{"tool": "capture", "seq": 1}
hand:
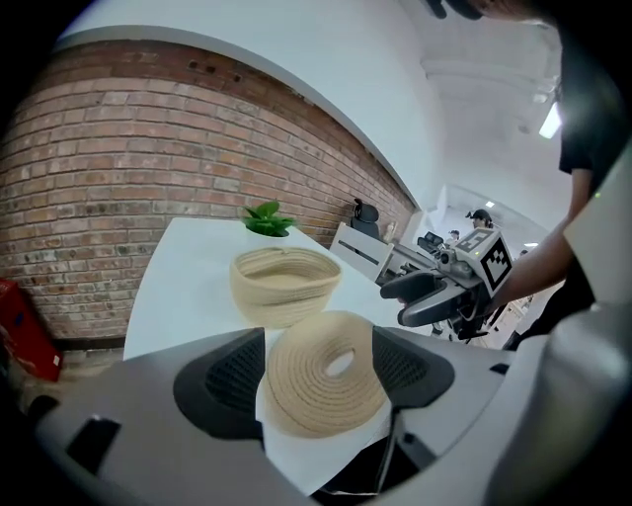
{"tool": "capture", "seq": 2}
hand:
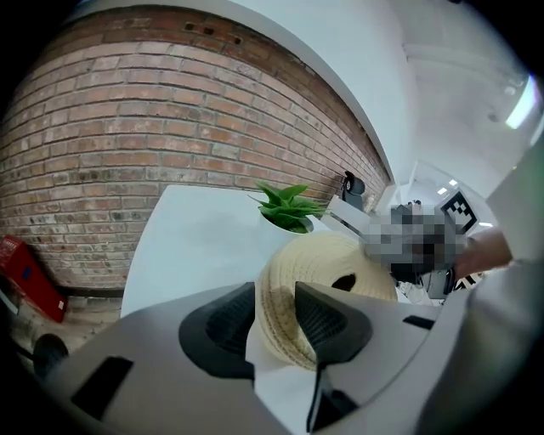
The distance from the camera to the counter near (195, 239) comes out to 9.9 inches.
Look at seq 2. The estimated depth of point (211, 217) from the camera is 13.4 inches.
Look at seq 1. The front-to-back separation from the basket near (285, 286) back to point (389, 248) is 21.7 inches.
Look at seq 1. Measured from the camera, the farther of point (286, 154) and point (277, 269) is point (286, 154).
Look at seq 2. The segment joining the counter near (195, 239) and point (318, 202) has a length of 37.5 inches.
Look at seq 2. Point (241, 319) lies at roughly 2.9 inches from the camera.
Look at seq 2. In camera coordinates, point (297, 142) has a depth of 24.8 inches.
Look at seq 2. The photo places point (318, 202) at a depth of 40.2 inches.
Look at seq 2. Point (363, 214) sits 25.7 inches from the camera.
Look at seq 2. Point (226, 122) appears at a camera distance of 16.6 inches.
